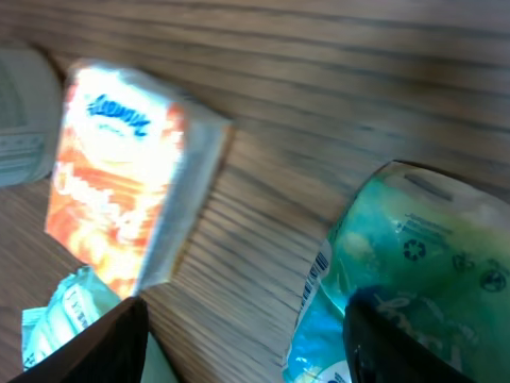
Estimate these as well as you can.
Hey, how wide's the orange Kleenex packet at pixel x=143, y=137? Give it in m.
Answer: about 0.054 meters
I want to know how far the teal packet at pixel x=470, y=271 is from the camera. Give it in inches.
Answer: about 3.0 inches
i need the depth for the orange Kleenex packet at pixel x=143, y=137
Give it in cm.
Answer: about 10.5 centimeters
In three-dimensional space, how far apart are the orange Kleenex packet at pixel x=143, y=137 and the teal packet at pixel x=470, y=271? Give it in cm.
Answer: about 9.3 centimeters
